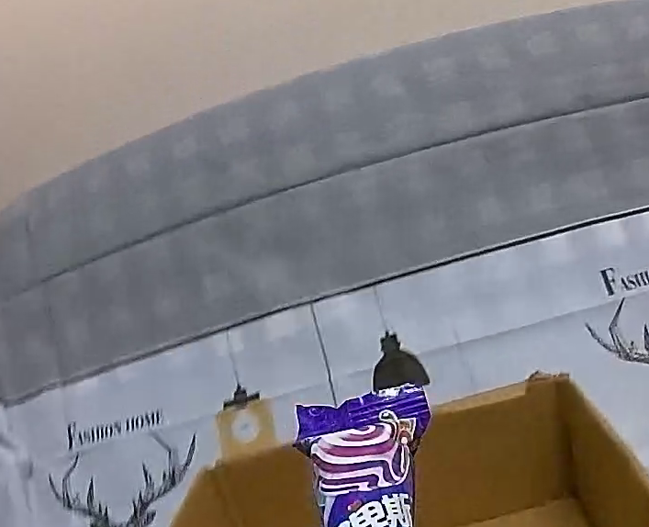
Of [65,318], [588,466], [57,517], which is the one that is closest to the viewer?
[588,466]

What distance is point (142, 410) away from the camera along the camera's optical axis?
72.3cm

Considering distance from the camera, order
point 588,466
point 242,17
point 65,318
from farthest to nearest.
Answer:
point 242,17 > point 65,318 > point 588,466

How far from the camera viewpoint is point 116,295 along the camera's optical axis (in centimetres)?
76.8

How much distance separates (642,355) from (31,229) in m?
0.72

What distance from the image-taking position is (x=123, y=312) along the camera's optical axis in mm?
763

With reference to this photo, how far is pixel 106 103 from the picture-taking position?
0.93 m

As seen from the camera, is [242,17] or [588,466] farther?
[242,17]

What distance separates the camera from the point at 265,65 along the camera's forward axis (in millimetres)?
905

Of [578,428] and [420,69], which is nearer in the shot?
[578,428]

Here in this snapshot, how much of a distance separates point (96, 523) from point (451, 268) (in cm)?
46.6

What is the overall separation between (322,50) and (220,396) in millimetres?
478

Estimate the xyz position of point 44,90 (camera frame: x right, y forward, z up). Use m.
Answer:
(-0.412, 0.939, 0.269)

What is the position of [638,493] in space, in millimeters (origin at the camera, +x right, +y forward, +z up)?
(164, 315, -115)

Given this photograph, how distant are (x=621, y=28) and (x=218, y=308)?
1.844 feet

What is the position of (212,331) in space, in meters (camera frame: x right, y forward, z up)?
(-0.123, 0.742, -0.073)

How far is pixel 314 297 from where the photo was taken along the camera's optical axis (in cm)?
73.0

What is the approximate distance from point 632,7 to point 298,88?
40.5 centimetres

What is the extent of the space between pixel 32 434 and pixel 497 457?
548 millimetres

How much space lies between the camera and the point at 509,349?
0.67m

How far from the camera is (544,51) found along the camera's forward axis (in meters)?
0.73

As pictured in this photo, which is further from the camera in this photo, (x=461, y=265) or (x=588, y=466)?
(x=461, y=265)

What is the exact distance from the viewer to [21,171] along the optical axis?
37.66 inches
